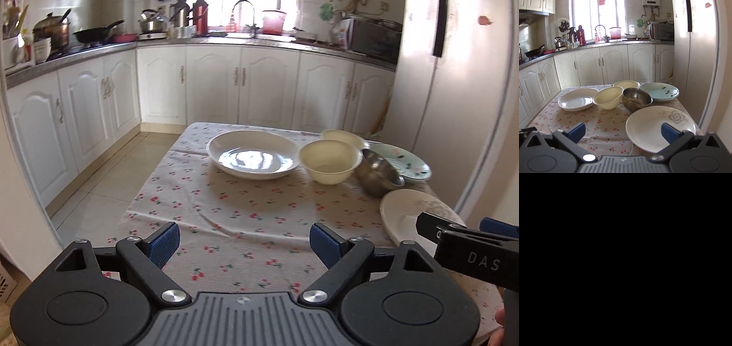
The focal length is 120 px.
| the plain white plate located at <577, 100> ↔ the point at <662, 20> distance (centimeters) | 191.8 |
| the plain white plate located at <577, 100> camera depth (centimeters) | 43.2 |
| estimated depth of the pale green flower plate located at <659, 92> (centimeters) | 46.5 |
